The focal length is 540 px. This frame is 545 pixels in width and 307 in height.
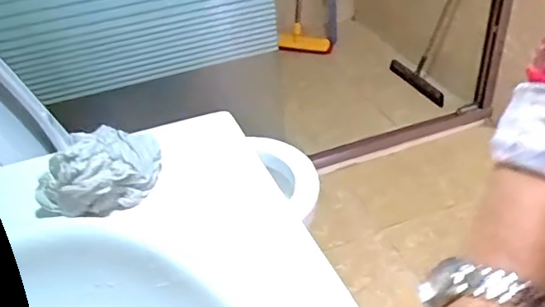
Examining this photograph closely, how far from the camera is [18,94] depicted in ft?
2.95

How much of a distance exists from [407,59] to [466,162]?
0.81m

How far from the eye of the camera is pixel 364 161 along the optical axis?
5.665 feet

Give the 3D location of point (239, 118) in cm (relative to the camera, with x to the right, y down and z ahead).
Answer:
(-13.7, -14.7, 224.8)

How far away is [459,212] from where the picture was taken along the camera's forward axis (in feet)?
4.88

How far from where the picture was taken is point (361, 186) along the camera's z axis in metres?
1.60

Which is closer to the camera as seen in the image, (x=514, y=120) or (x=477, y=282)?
(x=477, y=282)

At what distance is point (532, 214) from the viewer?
0.24 meters

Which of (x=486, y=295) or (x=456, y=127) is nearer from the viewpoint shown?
(x=486, y=295)

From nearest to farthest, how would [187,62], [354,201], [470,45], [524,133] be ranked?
[524,133] < [187,62] < [354,201] < [470,45]

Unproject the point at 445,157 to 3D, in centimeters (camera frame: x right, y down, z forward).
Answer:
(54.9, 1.2, 170.1)

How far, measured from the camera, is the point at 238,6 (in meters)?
1.33

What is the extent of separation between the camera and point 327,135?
2.23 meters

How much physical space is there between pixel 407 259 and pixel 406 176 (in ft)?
0.98

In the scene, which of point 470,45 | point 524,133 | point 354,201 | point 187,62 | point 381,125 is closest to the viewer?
point 524,133

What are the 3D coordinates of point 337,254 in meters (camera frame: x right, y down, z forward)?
(0.172, 0.268, 1.423)

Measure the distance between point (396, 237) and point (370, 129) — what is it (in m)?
0.91

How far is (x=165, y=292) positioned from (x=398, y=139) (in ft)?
4.78

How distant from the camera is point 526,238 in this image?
0.777 ft

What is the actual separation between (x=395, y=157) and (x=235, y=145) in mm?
801

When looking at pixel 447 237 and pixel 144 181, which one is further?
pixel 447 237

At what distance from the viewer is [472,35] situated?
6.546 feet

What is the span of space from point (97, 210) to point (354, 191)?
1.18 metres
